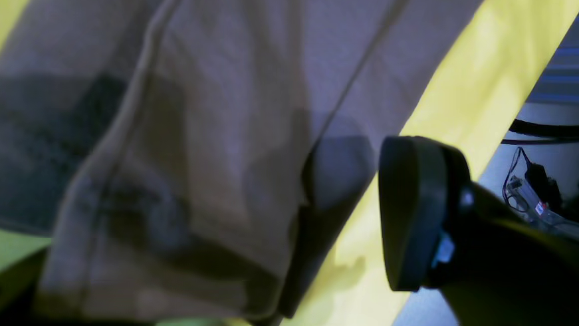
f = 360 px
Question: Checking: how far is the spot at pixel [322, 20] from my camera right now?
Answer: 12.6 cm

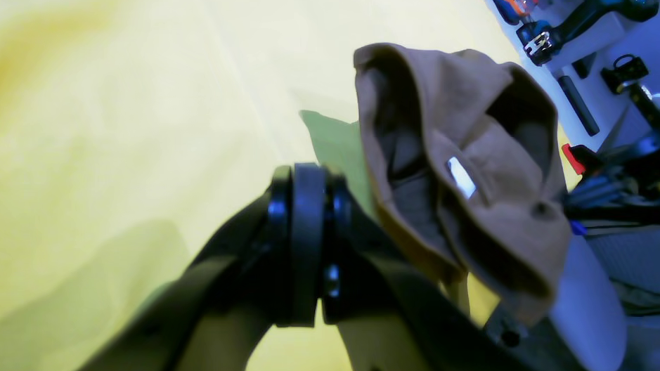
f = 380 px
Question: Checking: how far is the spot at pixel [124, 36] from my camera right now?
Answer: 20.1 cm

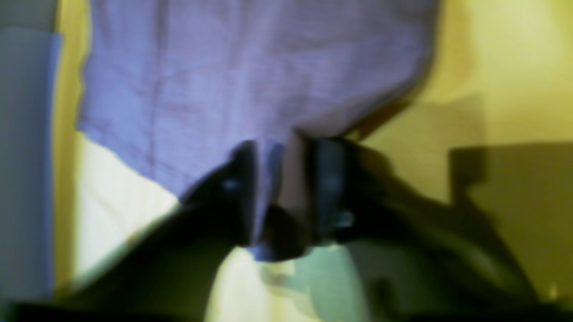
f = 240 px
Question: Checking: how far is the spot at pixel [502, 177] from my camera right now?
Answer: 6.8 cm

